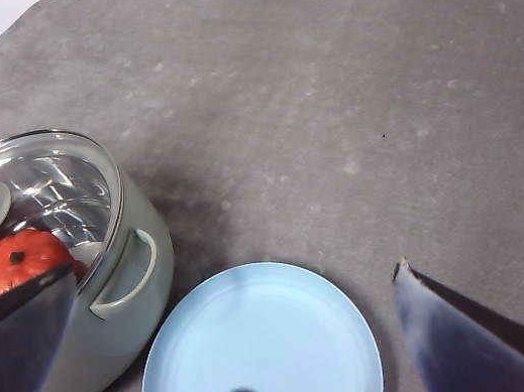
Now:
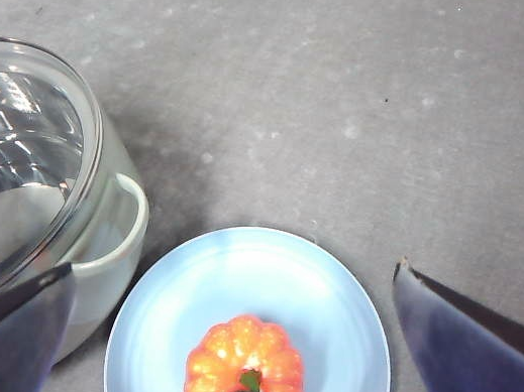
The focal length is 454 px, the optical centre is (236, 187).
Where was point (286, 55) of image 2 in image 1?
[292, 106]
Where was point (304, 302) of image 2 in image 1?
[311, 326]
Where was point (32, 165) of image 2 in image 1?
[83, 226]
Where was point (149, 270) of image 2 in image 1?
[176, 306]
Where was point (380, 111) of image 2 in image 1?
[378, 146]
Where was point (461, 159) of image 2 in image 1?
[455, 183]
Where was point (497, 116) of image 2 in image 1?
[489, 138]
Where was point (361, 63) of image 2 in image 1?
[360, 105]
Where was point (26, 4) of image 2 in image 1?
[78, 91]
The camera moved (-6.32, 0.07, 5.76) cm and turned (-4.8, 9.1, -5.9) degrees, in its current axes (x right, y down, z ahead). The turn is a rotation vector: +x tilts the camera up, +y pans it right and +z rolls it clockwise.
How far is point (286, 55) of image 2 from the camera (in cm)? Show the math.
Match in image 1: (292, 106)
Lens distortion: small
Corrected for the turn = (292, 106) rotated by (4.8, -9.1, 5.9) degrees = (230, 69)
Shift in x = 230 - 286 = -56 px
Pixels from centre = 230 - 236 = -6 px
Depth = (focal length × move right - pixels from centre × move ahead) / shift = (454 × (-6.32) - (-6) × 5.76) / (-56) = (-2869.28 - (-34.56)) / (-56) = -2834.72 / (-56) = 50.6 cm
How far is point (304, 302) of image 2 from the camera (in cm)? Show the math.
Match in image 1: (311, 326)
Lens distortion: small
Corrected for the turn = (311, 326) rotated by (4.8, -9.1, 5.9) degrees = (225, 287)
Shift in x = 225 - 304 = -79 px
Pixels from centre = 225 - 236 = -11 px
Depth = (focal length × move right - pixels from centre × move ahead) / shift = (454 × (-6.32) - (-11) × 5.76) / (-79) = (-2869.28 - (-63.36)) / (-79) = -2805.92 / (-79) = 35.5 cm
